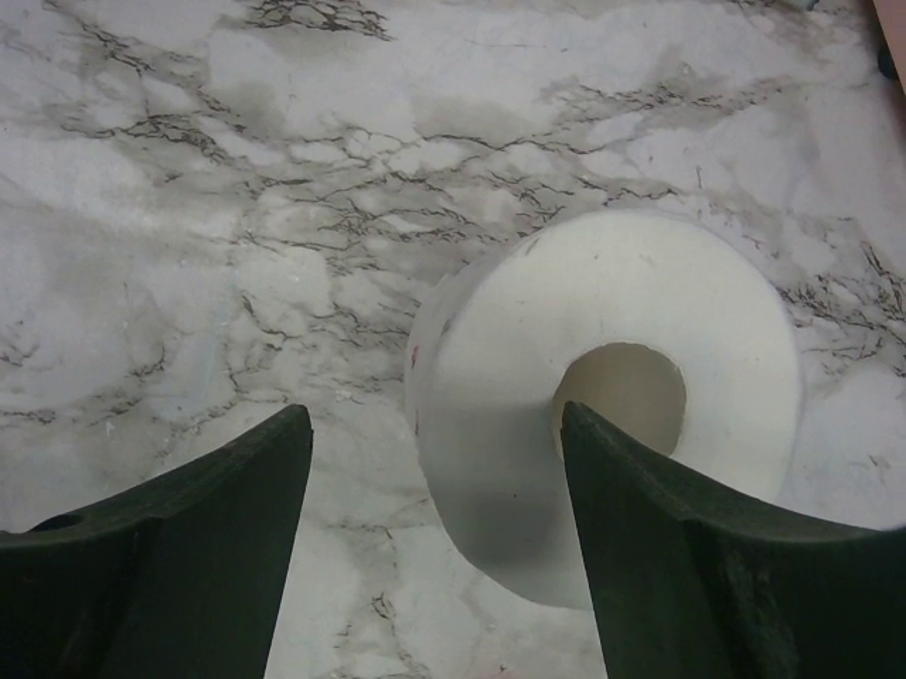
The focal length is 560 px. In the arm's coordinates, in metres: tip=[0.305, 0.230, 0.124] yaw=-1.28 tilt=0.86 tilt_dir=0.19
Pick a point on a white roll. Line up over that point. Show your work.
White roll: pixel (643, 286)
Spot straight below the gripper: (434, 415)
Gap right in the image ≈ 0.056 m
Gap up in the image ≈ 0.034 m
Image right, in the arm's axes = (cos(yaw), sin(yaw)) = (cos(-1.28), sin(-1.28)) = (0.287, -0.958)
Image up, in the arm's axes = (-sin(yaw), cos(yaw)) = (0.958, 0.287)
Move = gap right × image right + gap up × image up = 0.056 × (0.287, -0.958) + 0.034 × (0.958, 0.287) = (0.049, -0.044) m
New position = tip + move = (0.305, 0.230) + (0.049, -0.044) = (0.354, 0.186) m
Length of the move = √(0.049² + (-0.044)²) = 0.066 m
Lined up before moving (within 0.02 m)? 0.066 ≥ 0.02, so no
